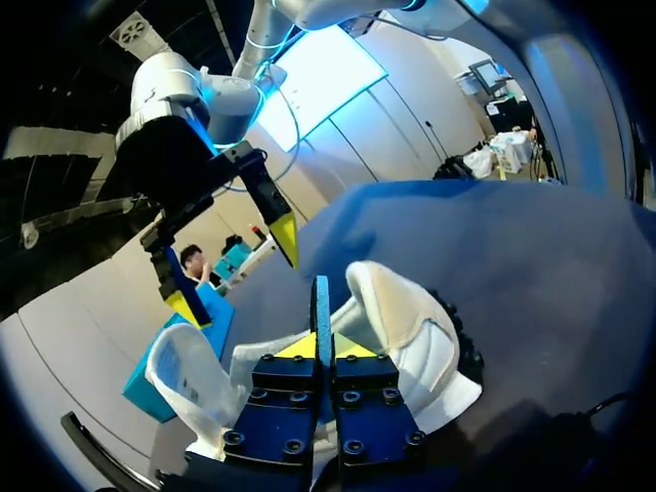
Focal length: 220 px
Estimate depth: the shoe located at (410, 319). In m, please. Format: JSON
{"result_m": 0.089}
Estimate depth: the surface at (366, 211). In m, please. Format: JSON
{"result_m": 0.553}
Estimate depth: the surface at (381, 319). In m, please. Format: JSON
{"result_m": 0.088}
